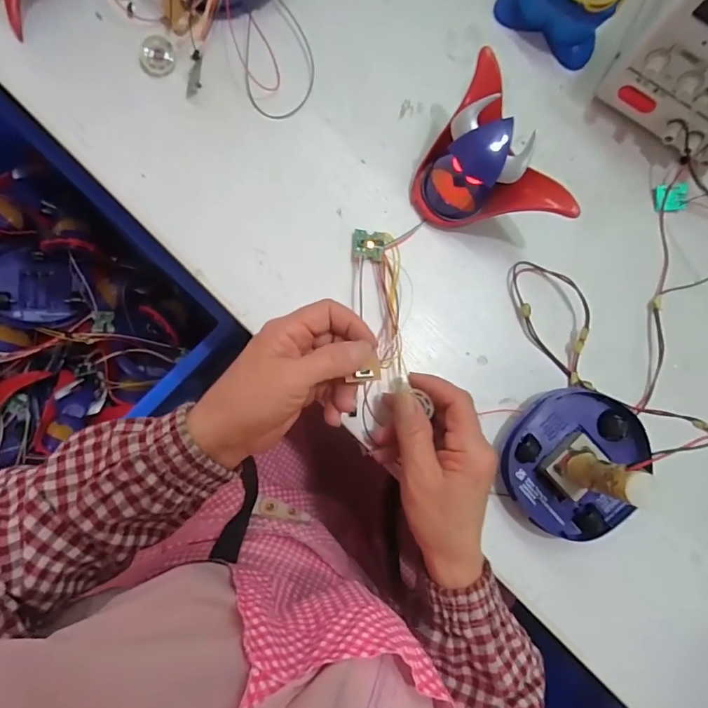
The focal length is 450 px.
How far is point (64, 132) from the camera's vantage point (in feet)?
1.131

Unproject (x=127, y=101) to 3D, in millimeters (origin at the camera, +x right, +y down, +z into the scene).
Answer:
(-179, -201, 356)

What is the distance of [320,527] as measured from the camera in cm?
45.5

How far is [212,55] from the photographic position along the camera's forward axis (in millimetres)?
362

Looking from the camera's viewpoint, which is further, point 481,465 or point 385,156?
point 385,156

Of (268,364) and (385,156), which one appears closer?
(268,364)

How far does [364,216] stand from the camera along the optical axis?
14.41 inches

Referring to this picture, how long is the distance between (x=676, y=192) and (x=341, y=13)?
1.070ft

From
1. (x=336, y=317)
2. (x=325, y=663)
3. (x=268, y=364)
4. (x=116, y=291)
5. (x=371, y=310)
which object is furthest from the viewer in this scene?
(x=116, y=291)

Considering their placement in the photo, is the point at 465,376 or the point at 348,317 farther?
the point at 465,376

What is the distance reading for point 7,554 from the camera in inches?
10.04

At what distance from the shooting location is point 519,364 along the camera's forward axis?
36.6cm

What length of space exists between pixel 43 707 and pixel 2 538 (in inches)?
6.17

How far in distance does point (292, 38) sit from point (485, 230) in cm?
22.4

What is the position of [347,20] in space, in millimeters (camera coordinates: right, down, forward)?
(-6, -282, 379)

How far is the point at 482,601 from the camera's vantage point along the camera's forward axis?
290mm

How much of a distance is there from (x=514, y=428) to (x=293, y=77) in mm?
335

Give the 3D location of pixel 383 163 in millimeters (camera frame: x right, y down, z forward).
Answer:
(24, -159, 374)

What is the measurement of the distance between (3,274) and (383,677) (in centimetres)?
57.3

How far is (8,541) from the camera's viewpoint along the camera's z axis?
0.831 ft

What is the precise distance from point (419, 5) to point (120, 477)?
17.40 inches

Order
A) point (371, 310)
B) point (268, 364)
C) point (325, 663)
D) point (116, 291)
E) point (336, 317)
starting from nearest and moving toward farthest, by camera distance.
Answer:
1. point (325, 663)
2. point (268, 364)
3. point (336, 317)
4. point (371, 310)
5. point (116, 291)

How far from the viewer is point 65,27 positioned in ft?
1.156
